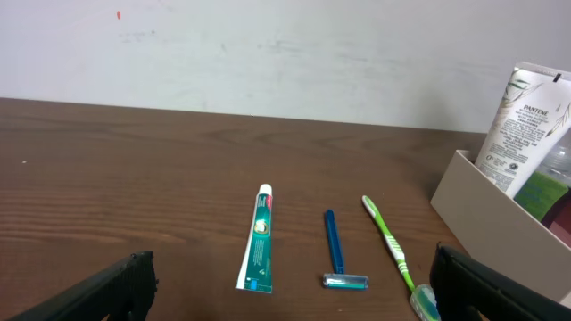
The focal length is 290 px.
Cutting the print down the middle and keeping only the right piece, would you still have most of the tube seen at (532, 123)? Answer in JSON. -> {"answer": "yes"}
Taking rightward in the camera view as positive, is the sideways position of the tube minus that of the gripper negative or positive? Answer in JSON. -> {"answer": "positive"}
